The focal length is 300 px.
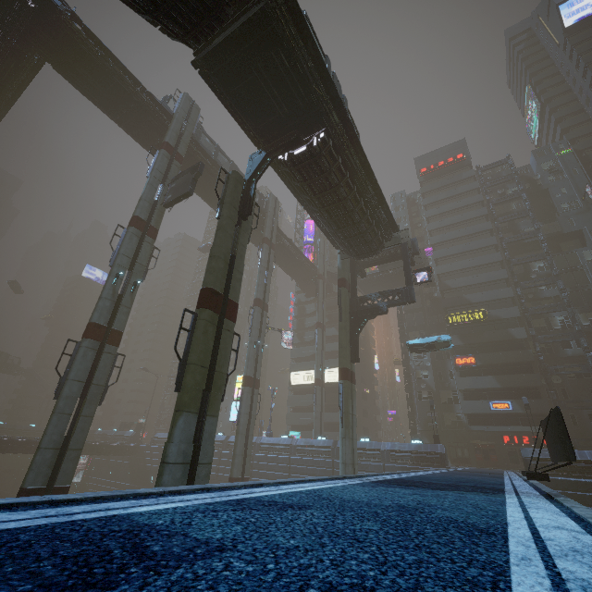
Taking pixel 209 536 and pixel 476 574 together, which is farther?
pixel 209 536

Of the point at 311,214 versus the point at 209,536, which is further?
the point at 311,214

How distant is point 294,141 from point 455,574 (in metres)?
18.4

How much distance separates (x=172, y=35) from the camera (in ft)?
40.3

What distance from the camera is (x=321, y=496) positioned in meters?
4.28

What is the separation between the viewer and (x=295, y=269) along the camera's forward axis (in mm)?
52781

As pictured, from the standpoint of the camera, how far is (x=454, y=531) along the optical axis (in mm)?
2674

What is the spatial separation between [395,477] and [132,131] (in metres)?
37.4

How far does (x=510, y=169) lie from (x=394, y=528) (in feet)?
217

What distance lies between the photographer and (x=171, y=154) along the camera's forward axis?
1081 inches

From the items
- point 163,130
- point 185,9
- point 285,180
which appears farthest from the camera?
point 163,130

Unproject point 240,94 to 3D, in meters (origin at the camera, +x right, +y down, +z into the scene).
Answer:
(-2.92, -10.66, 15.69)

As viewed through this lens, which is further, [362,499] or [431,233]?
[431,233]

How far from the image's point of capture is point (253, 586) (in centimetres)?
136

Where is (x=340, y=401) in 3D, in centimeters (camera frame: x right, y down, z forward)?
(365, 862, 2409)

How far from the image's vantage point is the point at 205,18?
11477 mm

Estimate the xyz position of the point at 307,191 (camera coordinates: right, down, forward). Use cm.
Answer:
(77, -702, 1978)

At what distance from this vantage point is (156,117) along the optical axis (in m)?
29.5

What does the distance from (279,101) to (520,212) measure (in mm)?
47079

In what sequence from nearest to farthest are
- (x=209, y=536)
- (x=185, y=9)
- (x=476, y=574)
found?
1. (x=476, y=574)
2. (x=209, y=536)
3. (x=185, y=9)

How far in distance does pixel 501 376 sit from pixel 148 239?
43068mm

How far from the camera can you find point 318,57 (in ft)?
48.1

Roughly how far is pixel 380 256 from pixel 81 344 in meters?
27.4
